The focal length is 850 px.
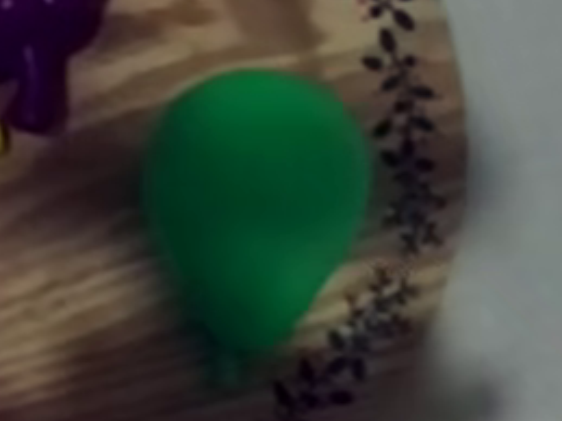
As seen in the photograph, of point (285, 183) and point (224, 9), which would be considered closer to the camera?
point (285, 183)

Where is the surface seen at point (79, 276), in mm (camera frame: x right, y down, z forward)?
(-63, 20, 257)

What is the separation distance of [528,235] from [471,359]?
0.049 meters

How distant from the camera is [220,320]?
235 millimetres

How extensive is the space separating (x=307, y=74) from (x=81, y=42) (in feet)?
0.244

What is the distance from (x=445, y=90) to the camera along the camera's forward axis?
27.6 centimetres

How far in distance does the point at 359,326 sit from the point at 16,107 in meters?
0.124

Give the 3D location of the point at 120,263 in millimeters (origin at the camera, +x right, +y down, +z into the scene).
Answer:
(-50, 16, 260)

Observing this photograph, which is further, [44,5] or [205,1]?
[205,1]

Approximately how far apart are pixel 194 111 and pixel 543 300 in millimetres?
147

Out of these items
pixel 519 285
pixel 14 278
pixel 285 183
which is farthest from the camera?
pixel 519 285

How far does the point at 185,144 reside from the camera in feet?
0.723

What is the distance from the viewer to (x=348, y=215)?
22.7cm

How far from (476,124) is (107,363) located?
0.491 ft

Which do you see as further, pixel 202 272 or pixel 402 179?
pixel 402 179

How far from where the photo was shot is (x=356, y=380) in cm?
25.9

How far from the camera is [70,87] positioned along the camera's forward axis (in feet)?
0.870

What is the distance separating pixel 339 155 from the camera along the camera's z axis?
223mm

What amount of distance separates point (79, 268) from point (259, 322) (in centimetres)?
6.3

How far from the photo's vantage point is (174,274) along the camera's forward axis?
0.230 m

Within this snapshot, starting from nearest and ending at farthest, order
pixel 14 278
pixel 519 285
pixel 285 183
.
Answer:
1. pixel 285 183
2. pixel 14 278
3. pixel 519 285

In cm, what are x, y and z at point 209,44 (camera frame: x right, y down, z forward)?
(-2.4, -5.4, 27.4)

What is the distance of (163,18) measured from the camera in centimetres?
27.3
